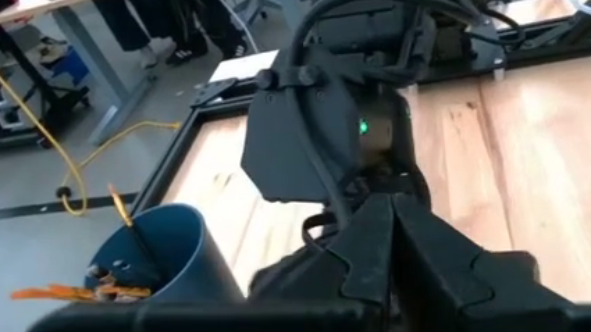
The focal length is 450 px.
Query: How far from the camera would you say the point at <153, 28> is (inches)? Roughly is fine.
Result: 107 inches
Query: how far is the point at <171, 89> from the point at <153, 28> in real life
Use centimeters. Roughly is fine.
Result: 37 centimeters
